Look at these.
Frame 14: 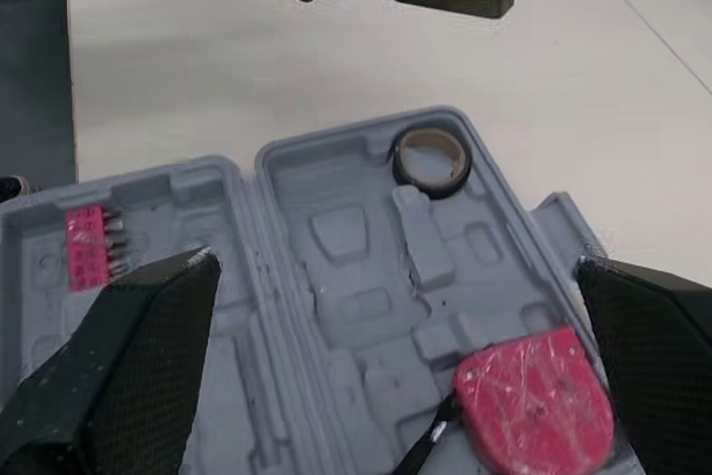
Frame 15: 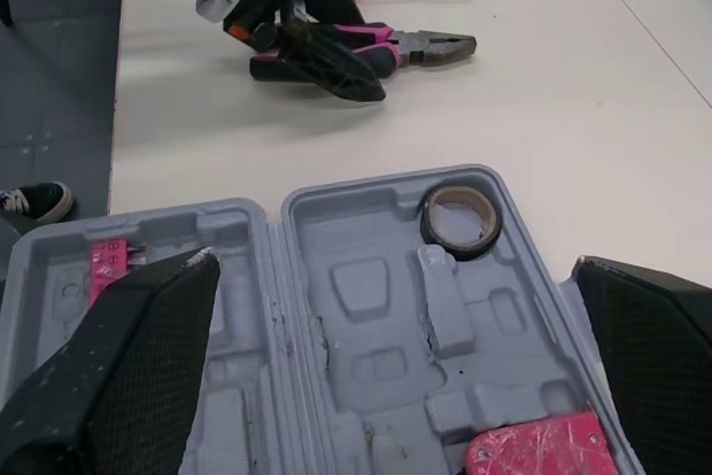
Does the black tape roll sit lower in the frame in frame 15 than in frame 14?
yes
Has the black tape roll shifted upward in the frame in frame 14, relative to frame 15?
yes
